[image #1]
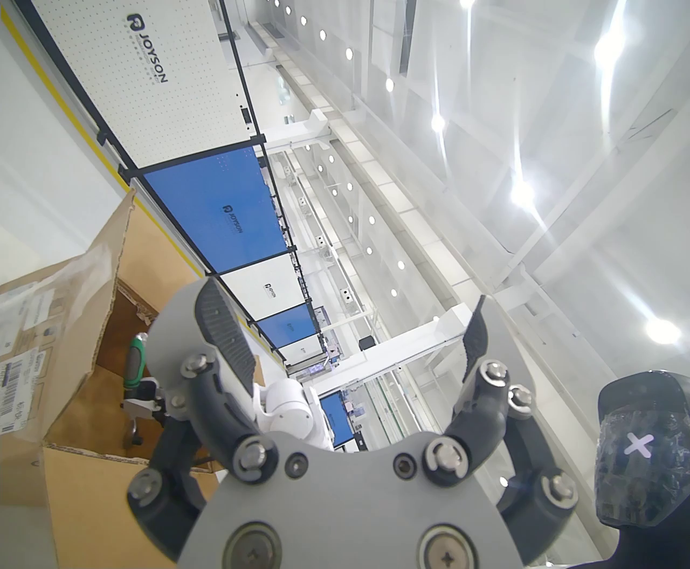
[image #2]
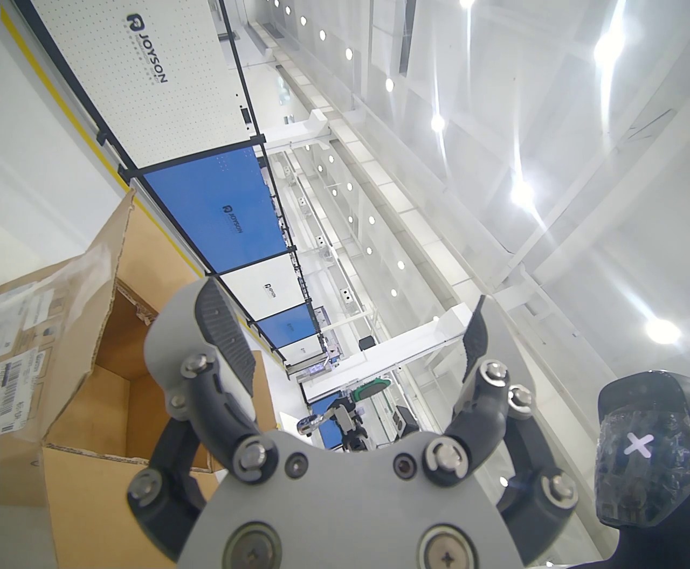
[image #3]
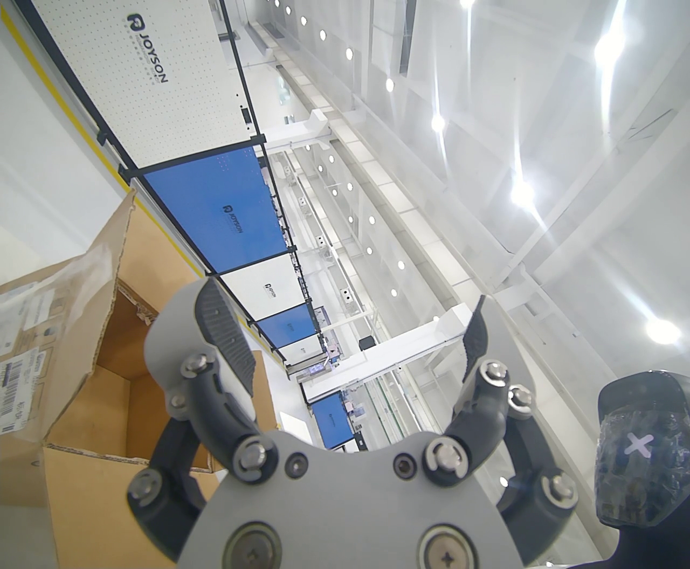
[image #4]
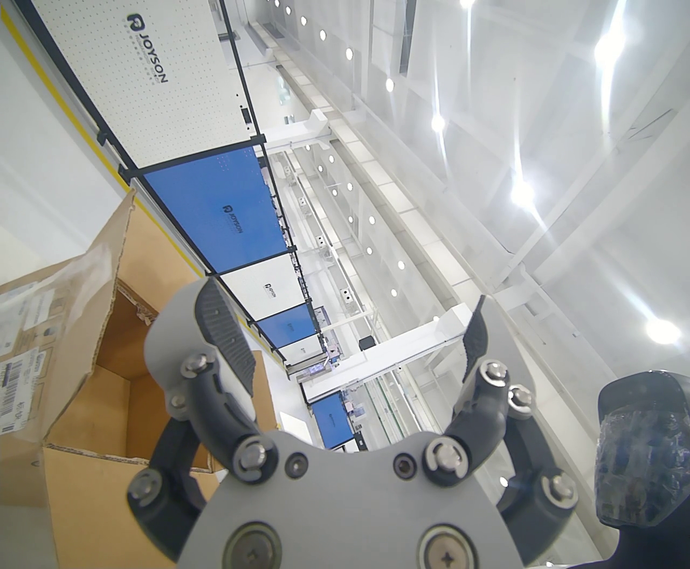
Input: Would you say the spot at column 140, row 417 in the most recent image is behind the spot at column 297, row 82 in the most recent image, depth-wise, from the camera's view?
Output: No.
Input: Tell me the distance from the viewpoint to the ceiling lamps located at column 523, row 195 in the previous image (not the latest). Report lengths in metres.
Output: 4.24 m.
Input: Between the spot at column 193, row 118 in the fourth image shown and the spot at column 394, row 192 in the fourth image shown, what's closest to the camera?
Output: The spot at column 193, row 118 in the fourth image shown.
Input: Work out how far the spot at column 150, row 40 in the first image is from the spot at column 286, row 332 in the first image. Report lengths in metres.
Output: 4.37 m.
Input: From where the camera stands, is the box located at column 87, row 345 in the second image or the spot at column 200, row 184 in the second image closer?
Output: The box located at column 87, row 345 in the second image.
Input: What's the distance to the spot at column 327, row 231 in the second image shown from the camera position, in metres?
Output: 8.15 m.
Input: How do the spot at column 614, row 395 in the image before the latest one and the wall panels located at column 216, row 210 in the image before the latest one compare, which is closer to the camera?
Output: The spot at column 614, row 395 in the image before the latest one.
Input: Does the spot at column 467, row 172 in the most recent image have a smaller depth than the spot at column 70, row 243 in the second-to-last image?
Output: No.
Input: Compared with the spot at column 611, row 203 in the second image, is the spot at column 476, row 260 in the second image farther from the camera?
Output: Yes.
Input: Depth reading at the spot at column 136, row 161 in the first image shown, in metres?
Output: 1.98 m.
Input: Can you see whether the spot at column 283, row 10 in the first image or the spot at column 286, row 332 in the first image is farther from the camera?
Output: The spot at column 283, row 10 in the first image.
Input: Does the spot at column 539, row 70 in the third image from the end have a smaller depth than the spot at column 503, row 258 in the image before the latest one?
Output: Yes.
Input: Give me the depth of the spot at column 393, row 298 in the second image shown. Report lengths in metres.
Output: 8.07 m.
